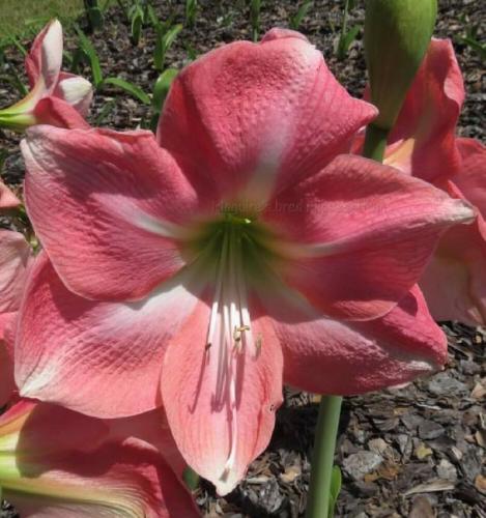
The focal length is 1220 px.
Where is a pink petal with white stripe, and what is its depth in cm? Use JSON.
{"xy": [259, 116], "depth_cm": 40.1}
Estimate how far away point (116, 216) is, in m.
0.404
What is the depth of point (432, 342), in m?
0.424
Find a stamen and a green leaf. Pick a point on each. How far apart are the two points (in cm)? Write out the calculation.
Stamen: pixel (230, 329), depth ≈ 44.3 cm
Green leaf: pixel (90, 56), depth ≈ 146.0 cm
Gap in the image plane ≈ 32.1 cm
Depth gap = 146.0 − 44.3 = 101.7 cm
Total distance = √(gap in the image plane² + depth gap²) = √(32.1² + 101.7²) = 106.6 cm
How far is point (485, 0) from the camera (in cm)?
190.7
